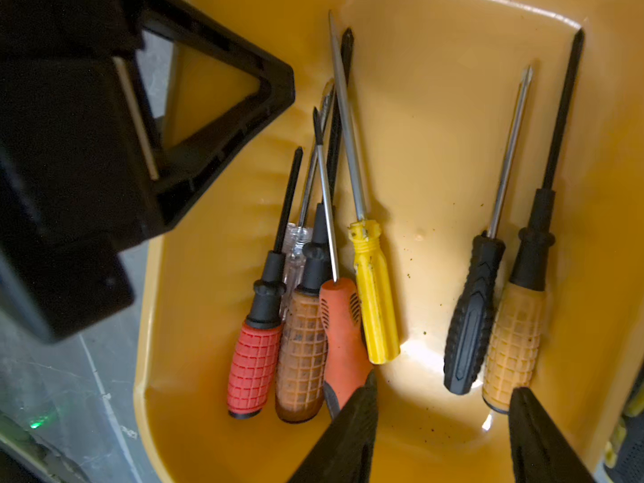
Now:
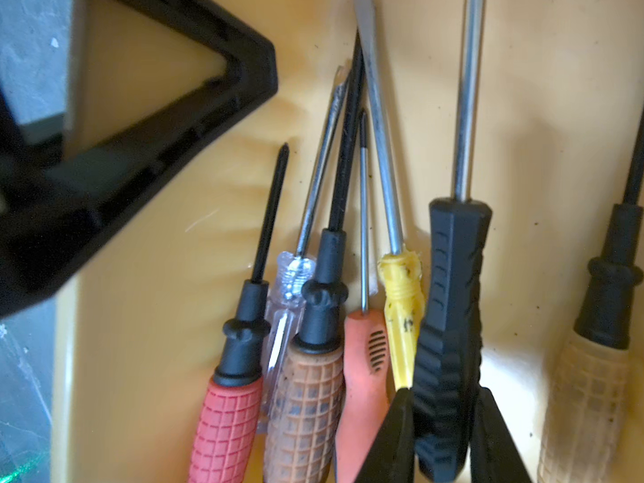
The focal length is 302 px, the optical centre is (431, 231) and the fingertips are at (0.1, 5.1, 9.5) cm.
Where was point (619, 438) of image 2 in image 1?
[536, 353]
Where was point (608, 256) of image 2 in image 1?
[531, 226]
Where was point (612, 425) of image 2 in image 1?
[531, 343]
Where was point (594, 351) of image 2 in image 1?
[521, 292]
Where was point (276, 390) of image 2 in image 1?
[285, 325]
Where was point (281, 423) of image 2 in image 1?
[288, 347]
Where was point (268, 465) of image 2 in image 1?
[279, 381]
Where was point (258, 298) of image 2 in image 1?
[278, 264]
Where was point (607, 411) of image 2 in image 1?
[528, 333]
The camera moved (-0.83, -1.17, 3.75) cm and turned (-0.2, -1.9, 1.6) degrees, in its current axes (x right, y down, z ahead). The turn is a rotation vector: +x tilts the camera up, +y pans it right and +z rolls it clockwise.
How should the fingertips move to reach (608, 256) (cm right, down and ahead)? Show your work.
Same point in image 1: (531, 226)
Lens distortion: small
Without the rotation = (531, 226) rotated by (0.2, 1.9, -1.6) degrees = (542, 222)
Disparity in x = 542 − 608 = -66 px
Pixels from centre = 542 − 431 = 111 px
Depth = (focal length × move right − pixels from centre × move ahead) ÷ disparity = (302 × (-0.83) − 111 × 3.75) ÷ (-66) = (-250.66 − 416.25) ÷ (-66) = -666.91 ÷ (-66) = 10.1 cm
Right of the camera = (x − centre x) × depth ÷ focal length = (608 − 431) × 10.1 ÷ 302 = 5.9 cm
Down from the camera = (y − centre y) × depth ÷ focal length = (256 − 231) × 10.1 ÷ 302 = 0.8 cm
From the fingertips = (right, down, depth) − fingertips = (5.9, 0.8, 10.1) − (0.1, 5.1, 9.5) = (5.8, -4.3, 0.6) cm
Between the fingers? no
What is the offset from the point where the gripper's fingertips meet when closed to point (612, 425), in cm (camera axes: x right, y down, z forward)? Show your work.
Same point in image 1: (531, 343)
Lens distortion: small
Without the rotation = (531, 343) rotated by (0.2, 1.9, -1.6) degrees = (545, 340)
Disparity in y = 340 − 425 = -85 px
Pixels from centre = 340 − 231 = 109 px
Depth = (focal length × move down − pixels from centre × move ahead) ÷ disparity = (302 × (-1.17) − 109 × 3.75) ÷ (-85) = (-353.34 − 408.75) ÷ (-85) = -762.09 ÷ (-85) = 9.0 cm
Right of the camera ≈ 5.4 cm
Down from the camera ≈ 5.4 cm
From the fingertips = (right, down, depth) − fingertips = (5.4, 5.4, 9.0) − (0.1, 5.1, 9.5) = (5.3, 0.3, -0.5) cm
Between the fingers? no
